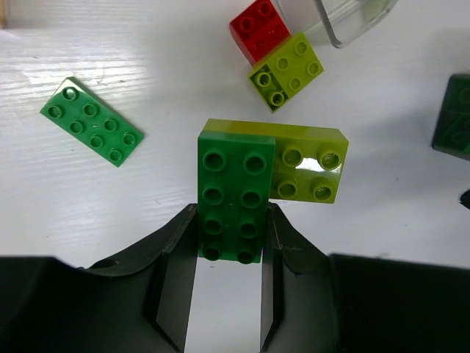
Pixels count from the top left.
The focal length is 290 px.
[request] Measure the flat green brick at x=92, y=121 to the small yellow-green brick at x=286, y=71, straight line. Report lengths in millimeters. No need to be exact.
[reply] 140 mm
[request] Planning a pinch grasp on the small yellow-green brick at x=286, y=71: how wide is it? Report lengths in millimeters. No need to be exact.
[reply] 31 mm
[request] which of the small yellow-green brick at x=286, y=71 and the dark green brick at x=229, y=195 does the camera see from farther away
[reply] The small yellow-green brick
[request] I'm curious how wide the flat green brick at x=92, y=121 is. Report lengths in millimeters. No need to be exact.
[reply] 33 mm
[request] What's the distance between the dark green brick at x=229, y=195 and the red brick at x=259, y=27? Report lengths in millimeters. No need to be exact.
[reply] 136 mm
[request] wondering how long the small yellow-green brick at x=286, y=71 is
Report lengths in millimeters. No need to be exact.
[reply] 46 mm
